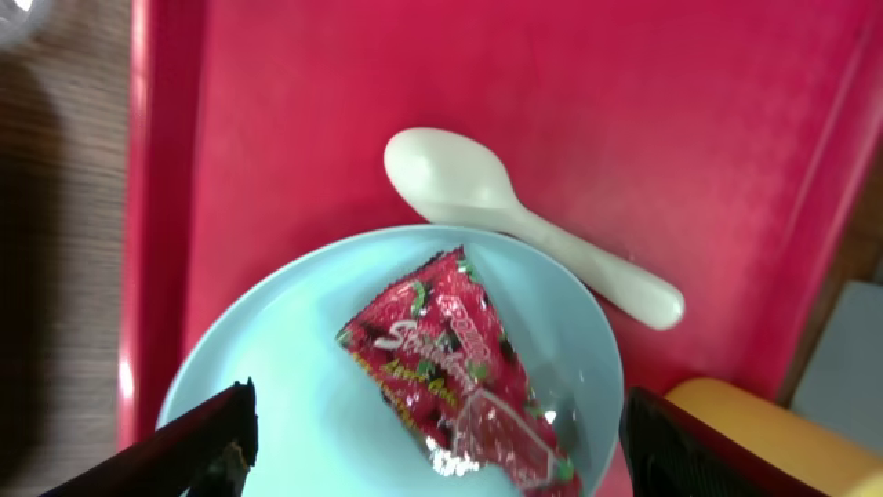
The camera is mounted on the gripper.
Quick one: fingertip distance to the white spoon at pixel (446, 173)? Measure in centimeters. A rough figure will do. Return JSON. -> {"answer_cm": 9}
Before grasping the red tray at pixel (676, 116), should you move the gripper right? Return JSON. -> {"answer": true}
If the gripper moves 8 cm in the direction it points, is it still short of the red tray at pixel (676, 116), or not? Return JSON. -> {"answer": true}
